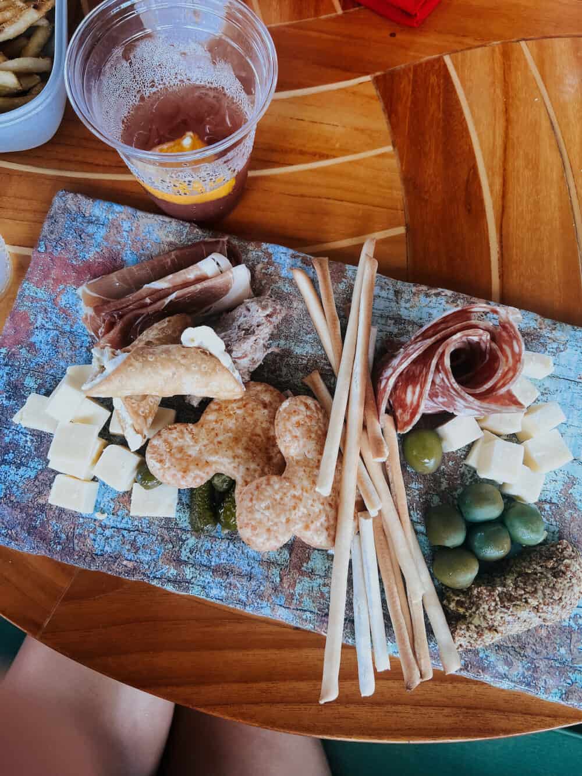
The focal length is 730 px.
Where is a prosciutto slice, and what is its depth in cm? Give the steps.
Location: (164, 290)
Edges: (84, 318), (242, 265)
Size in the image = sqrt((242 - 84)**2 + (318 - 265)**2) = 167 px
True size ~ 8.3 cm
Distance from the camera = focal length * true size / size in the image = 730 * 8.3 / 167 = 36.3 cm
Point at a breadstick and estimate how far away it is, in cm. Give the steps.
Location: (348, 480)
Edges: (326, 701), (366, 257)
Size in the image = sqrt((366 - 326)**2 + (701 - 257)**2) = 446 px
True size ~ 20.1 cm
Distance from the camera = focal length * true size / size in the image = 730 * 20.1 / 446 = 32.9 cm
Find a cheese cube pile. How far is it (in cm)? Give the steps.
Location: (528, 433)
Edges: (507, 493), (544, 354)
Size in the image = sqrt((544 - 507)**2 + (493 - 354)**2) = 144 px
True size ~ 7.1 cm
Distance from the camera = focal length * true size / size in the image = 730 * 7.1 / 144 = 36.0 cm
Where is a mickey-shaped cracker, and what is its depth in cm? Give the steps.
Location: (293, 487)
Edges: (277, 548), (311, 399)
Size in the image = sqrt((311 - 277)**2 + (548 - 399)**2) = 153 px
True size ~ 7.0 cm
Distance from the camera = focal length * true size / size in the image = 730 * 7.0 / 153 = 33.4 cm
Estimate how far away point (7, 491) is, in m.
0.367
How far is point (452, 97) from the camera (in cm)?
41.3
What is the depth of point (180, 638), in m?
0.364
